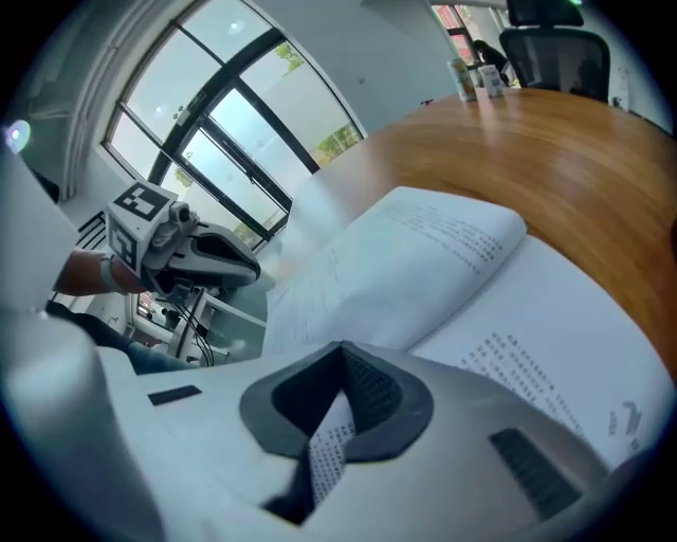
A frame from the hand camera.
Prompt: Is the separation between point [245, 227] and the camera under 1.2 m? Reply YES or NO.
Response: NO

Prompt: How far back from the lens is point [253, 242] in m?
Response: Estimated at 3.15 m.

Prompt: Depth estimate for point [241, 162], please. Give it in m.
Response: 2.13 m or so.

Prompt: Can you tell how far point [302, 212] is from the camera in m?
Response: It's roughly 0.40 m from the lens.

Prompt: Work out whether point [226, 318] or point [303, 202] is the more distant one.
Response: Point [226, 318] sits farther back.

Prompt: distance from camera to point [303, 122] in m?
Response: Somewhere near 1.97 m.

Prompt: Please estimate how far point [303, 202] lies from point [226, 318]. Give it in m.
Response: Somewhere around 3.00 m.

